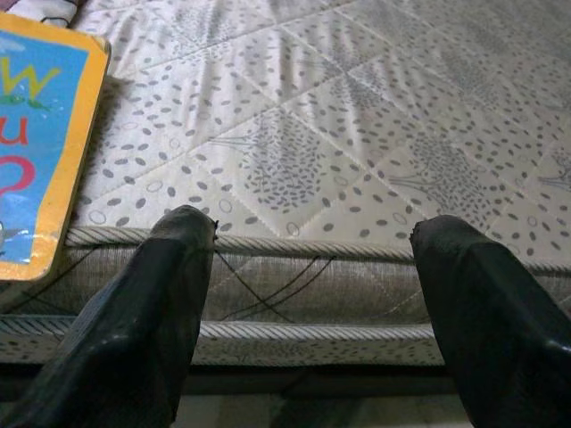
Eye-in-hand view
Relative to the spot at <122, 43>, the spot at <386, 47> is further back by ten centimetres.
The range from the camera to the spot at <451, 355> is eight centimetres.
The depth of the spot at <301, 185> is twenty-eight centimetres.
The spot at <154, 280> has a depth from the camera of six centimetres.
